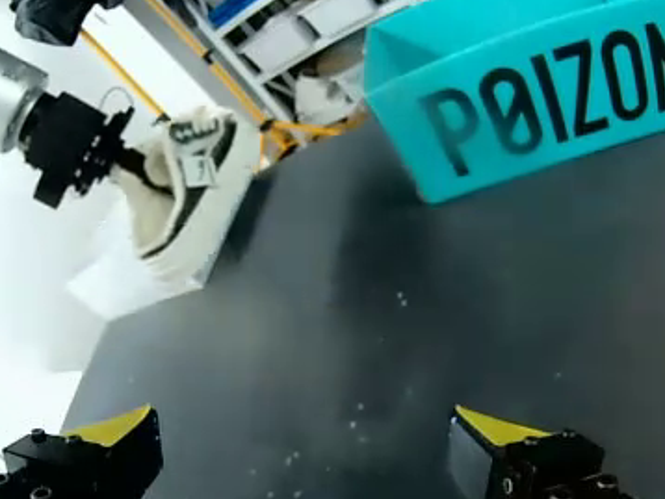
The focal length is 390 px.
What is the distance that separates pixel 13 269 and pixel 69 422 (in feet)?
3.459

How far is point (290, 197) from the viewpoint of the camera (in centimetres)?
65.6

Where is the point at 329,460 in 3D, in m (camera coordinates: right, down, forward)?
(0.000, 0.180, 0.302)

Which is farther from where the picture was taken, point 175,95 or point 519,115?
point 175,95

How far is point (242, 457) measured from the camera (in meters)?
0.352

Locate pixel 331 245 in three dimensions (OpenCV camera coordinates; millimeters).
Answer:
(-1, -5, 504)

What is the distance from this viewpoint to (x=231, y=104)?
7.822 feet

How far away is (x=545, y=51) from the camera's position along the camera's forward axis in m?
0.287

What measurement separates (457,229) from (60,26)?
164.3 centimetres

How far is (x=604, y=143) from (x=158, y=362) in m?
0.677

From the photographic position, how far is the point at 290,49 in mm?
2157

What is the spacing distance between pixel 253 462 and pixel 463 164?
375 mm

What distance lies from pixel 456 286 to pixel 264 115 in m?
2.334

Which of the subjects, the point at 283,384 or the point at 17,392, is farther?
the point at 17,392

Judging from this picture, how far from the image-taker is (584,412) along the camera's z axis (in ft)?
0.704

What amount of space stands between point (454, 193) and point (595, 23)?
9.84 inches

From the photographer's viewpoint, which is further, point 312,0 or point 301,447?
point 312,0

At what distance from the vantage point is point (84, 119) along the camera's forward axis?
0.311 meters

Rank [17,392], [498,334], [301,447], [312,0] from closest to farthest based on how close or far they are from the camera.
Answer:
[498,334], [301,447], [17,392], [312,0]

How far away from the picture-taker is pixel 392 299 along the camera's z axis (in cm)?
38.8

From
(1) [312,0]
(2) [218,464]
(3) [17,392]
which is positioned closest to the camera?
(2) [218,464]

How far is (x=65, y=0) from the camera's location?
1.066 metres

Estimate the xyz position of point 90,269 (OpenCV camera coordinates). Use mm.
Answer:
(-466, 33, 656)
